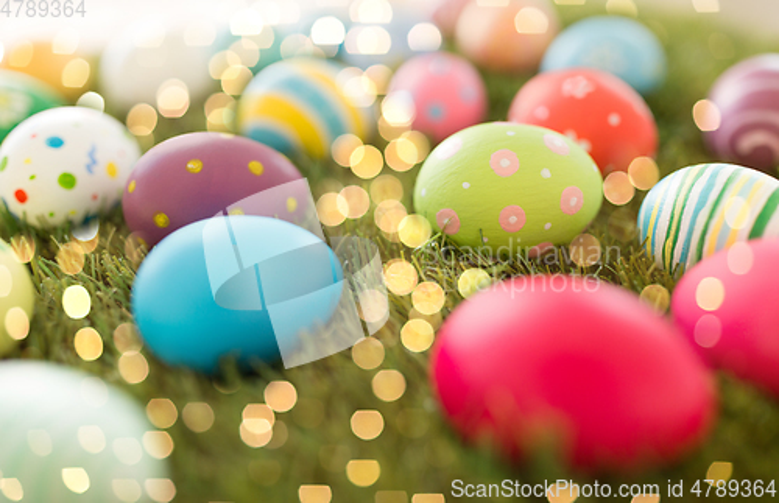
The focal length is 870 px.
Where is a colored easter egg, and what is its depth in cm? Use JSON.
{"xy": [571, 376], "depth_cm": 18.0}
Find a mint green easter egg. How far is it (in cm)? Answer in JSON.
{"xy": [508, 189], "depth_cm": 25.9}
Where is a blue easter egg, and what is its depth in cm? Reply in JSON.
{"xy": [234, 291], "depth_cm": 21.4}
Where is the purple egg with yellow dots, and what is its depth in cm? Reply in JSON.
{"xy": [203, 182], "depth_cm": 26.2}
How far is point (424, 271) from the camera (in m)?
0.261
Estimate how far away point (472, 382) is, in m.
0.186
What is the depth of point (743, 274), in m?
0.207
